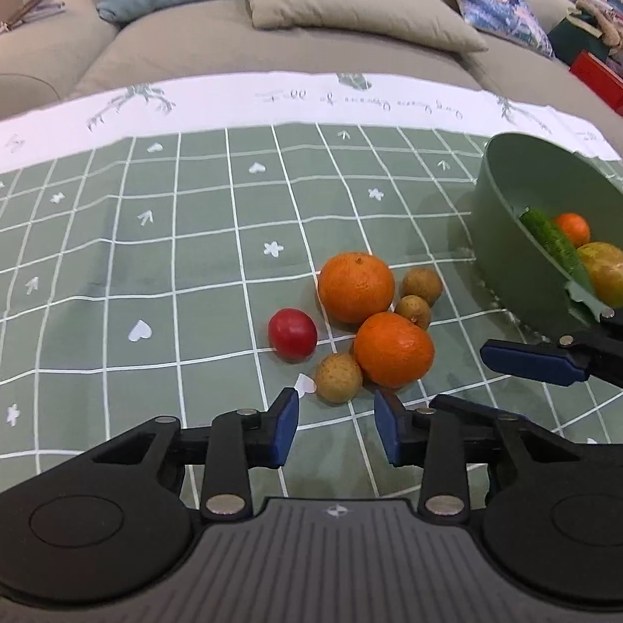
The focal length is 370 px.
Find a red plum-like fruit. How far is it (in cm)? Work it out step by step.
Position in the image: (292, 334)
Edge pixels: (292, 308), (292, 362)
Size in pixels = 362 - 308 = 54 px
True size ≈ 3.0 cm
Depth = focal length × true size / size in pixels = 370 × 3.0 / 54 = 20.6 cm
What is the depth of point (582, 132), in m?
0.538
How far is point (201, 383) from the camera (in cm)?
20.0
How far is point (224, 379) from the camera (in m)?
0.204
